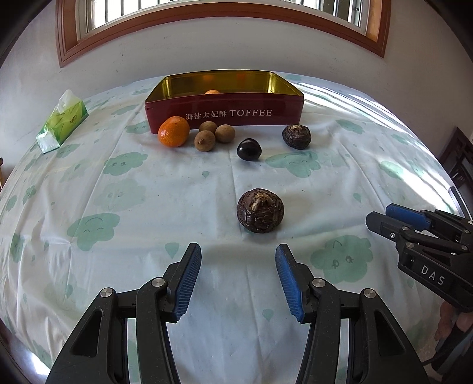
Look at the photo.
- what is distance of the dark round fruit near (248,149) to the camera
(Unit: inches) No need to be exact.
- 7 in
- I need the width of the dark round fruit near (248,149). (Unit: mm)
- 25 mm
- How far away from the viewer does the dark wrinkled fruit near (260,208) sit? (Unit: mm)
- 132 mm
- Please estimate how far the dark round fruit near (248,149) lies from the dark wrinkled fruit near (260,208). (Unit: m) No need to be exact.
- 0.08 m
